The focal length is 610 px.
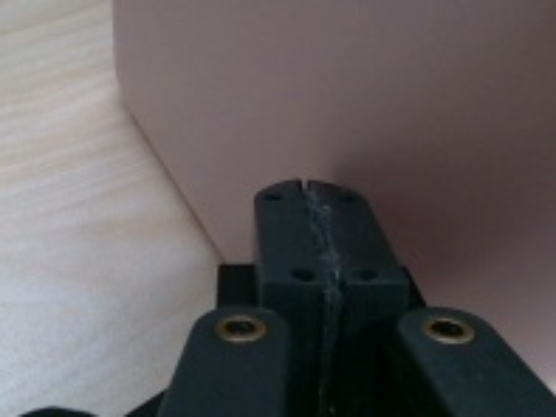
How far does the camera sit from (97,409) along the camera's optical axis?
14.0cm

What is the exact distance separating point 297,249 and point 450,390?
0.03 m

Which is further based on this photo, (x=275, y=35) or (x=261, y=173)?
(x=261, y=173)

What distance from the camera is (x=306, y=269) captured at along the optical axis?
8.3 cm

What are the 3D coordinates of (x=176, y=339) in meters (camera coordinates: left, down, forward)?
(0.026, 0.033, 0.154)

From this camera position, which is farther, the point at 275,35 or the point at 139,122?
the point at 139,122

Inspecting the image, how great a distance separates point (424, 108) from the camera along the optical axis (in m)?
0.08

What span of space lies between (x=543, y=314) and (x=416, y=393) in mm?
30

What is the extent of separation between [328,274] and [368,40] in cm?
3.2

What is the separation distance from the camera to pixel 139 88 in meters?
0.17

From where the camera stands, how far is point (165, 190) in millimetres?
180

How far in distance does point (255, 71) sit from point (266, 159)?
20mm

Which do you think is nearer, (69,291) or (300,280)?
(300,280)

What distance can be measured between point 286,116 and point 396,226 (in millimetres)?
27

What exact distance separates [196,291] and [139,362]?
0.079 feet

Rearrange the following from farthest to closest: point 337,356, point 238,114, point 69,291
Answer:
point 69,291 → point 238,114 → point 337,356

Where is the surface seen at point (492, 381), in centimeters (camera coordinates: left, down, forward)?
(-2.3, 1.8, 6.6)

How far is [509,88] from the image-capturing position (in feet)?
0.23

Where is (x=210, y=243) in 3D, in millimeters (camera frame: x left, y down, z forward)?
(19, 10, 173)

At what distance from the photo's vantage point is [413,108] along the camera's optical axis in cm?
8.2

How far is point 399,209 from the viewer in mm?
93

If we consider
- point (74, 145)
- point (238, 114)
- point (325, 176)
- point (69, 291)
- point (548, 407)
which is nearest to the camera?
point (548, 407)

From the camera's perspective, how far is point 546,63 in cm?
6.6
